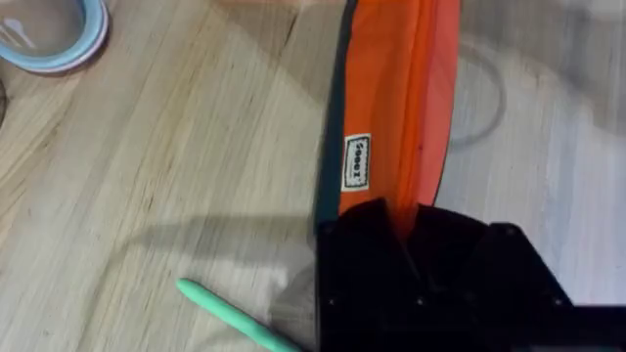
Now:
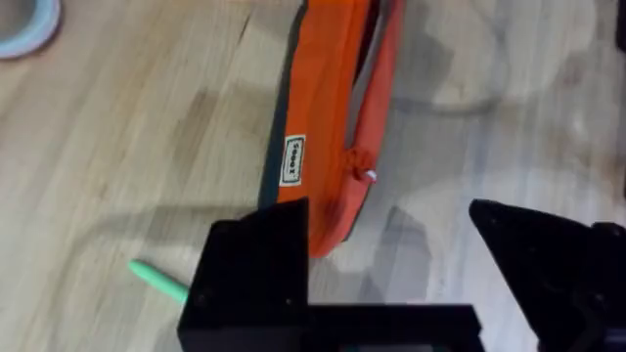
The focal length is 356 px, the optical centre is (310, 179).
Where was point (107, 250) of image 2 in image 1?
[154, 268]
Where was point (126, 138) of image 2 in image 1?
[173, 148]
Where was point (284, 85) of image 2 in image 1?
[335, 84]
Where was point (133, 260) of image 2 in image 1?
[181, 278]
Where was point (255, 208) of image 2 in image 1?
[310, 218]
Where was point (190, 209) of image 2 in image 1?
[240, 222]
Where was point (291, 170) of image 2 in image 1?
[356, 173]
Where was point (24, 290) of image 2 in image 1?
[72, 312]
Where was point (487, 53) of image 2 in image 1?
[564, 36]
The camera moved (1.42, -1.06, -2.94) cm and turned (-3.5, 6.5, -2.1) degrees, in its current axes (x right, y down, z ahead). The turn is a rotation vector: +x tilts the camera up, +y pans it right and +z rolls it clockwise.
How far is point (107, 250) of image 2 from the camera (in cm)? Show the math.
Match in image 1: (154, 268)
Lens distortion: small
Without the rotation = (154, 268) rotated by (3.5, -6.5, 2.1) degrees = (103, 243)
Parallax in y = 243 − 250 = -7 px, too small to triangulate
Depth by eye ≈ 26.4 cm
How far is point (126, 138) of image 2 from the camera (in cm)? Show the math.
Match in image 1: (173, 148)
Lens distortion: small
Without the rotation = (173, 148) rotated by (3.5, -6.5, 2.1) degrees = (125, 118)
Parallax in y = 118 − 138 = -20 px
Pixels from centre = 118 − 179 = -61 px
Depth = (focal length × move down − pixels from centre × move ahead) ÷ parallax = (356 × (-1.06) − (-61) × (-2.94)) ÷ (-20) = (-377.36 − 179.34) ÷ (-20) = -556.7 ÷ (-20) = 27.8 cm
